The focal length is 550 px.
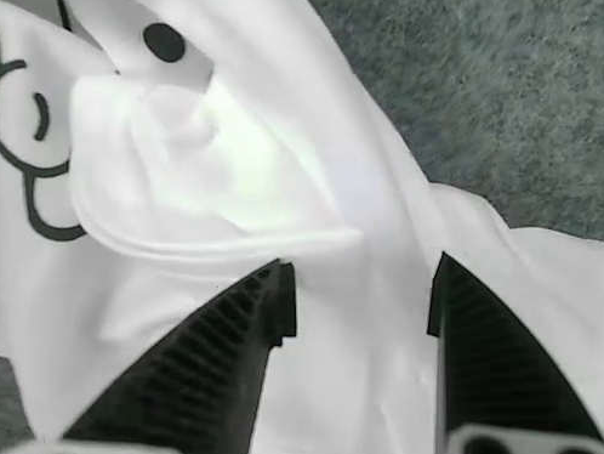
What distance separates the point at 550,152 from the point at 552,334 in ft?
0.17

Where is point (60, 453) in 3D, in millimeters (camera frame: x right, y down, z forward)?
(-33, 31, 78)

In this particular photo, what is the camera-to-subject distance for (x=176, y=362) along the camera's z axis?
0.328 ft

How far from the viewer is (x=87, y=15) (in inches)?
5.70

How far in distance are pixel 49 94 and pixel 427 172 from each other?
108 millimetres

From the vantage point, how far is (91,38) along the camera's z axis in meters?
0.15

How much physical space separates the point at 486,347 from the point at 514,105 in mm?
85

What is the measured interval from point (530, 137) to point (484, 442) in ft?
0.35

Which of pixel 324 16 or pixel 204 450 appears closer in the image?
pixel 204 450

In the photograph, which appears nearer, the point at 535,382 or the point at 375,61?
the point at 535,382

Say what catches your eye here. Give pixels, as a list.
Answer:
- white shirt [226, 149]

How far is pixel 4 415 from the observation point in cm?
20.3

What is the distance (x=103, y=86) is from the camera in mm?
147

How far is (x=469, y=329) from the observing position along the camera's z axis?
106 mm

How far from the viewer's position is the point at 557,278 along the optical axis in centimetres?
15.9

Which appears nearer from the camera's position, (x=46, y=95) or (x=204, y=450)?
(x=204, y=450)

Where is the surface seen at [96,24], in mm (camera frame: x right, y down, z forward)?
(-54, -53, 145)

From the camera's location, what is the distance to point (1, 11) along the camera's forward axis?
0.15 m
